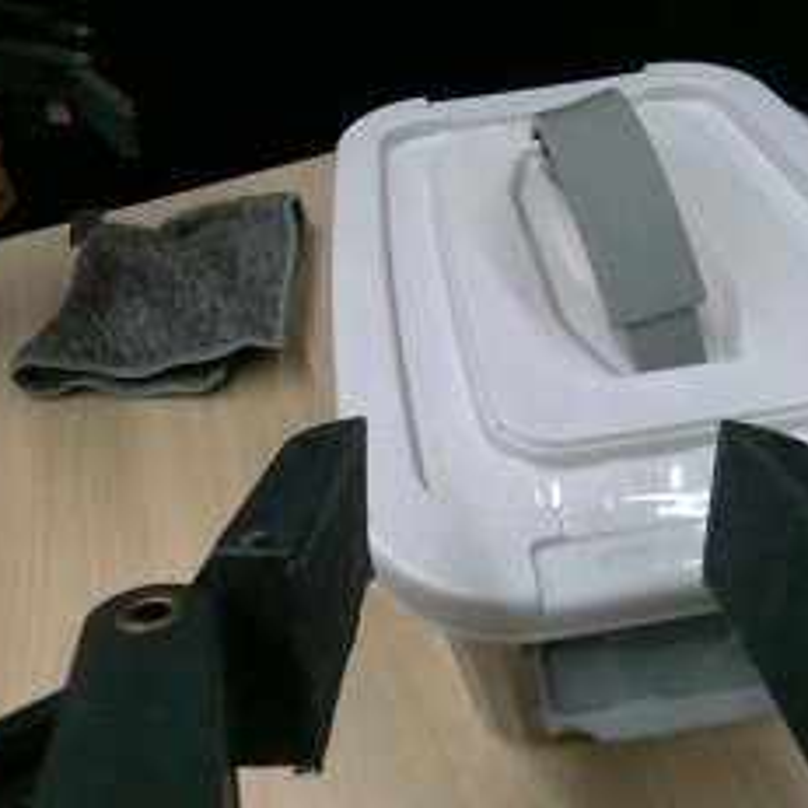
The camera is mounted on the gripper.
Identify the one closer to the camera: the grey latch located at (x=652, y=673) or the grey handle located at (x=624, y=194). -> The grey latch is in front.
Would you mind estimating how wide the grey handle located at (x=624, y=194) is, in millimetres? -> Around 25 millimetres, I'd say.
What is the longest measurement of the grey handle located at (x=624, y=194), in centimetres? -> Estimated 8 centimetres.
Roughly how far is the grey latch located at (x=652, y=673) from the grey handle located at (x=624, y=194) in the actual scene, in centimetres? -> Just about 11 centimetres.
